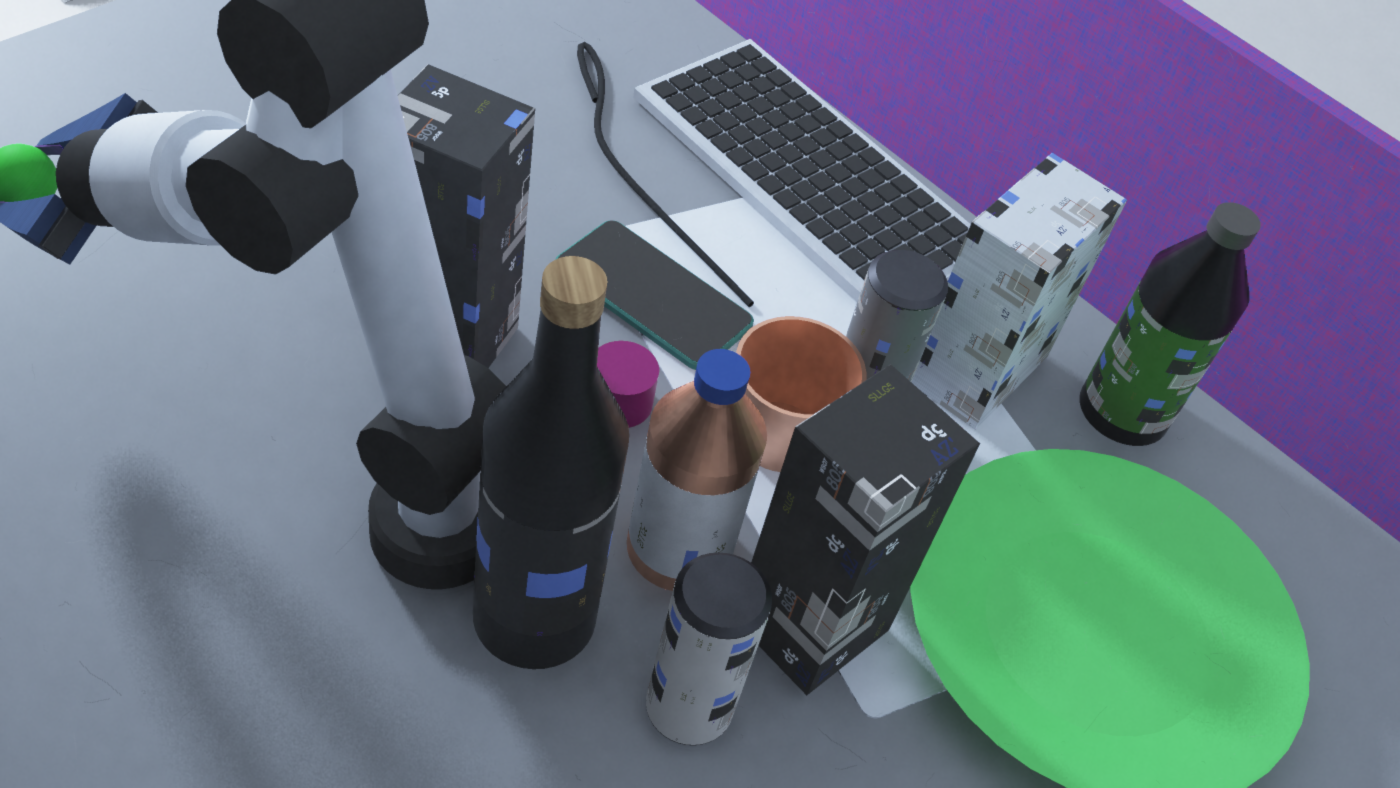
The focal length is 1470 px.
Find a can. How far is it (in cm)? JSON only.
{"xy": [707, 647], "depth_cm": 77.5}
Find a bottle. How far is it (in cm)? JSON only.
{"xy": [696, 470], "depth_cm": 83.5}
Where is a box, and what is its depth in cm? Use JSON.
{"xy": [1015, 287], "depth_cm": 95.2}
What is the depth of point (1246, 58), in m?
1.21
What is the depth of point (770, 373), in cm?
101.5
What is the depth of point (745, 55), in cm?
125.6
